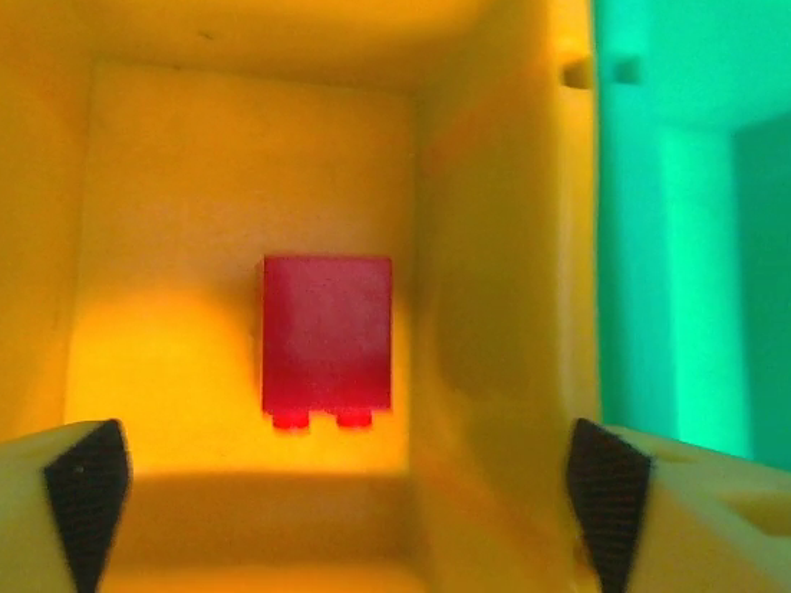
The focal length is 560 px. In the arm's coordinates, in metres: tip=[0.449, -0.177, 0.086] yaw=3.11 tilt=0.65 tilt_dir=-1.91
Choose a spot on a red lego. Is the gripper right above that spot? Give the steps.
Red lego: pixel (326, 302)
Going straight down, the gripper lands at: (310, 415)
Error right in the image ~ 0.004 m
Error up in the image ~ 0.027 m
Image right, in the arm's axes = (cos(yaw), sin(yaw)) = (cos(3.11), sin(3.11)) = (-1.000, 0.032)
Image up, in the arm's axes = (-sin(yaw), cos(yaw)) = (-0.032, -1.000)
Move = error right * image right + error up * image up = 0.004 * (-1.000, 0.032) + 0.027 * (-0.032, -1.000) = (-0.005, -0.027) m
Goal = tip + move = (0.449, -0.177) + (-0.005, -0.027) = (0.444, -0.204) m
Distance to move = sqrt((-0.005)**2 + (-0.027)**2) = 0.027 m
Lined up (within 0.02 m)? 0.027 >= 0.02, so no
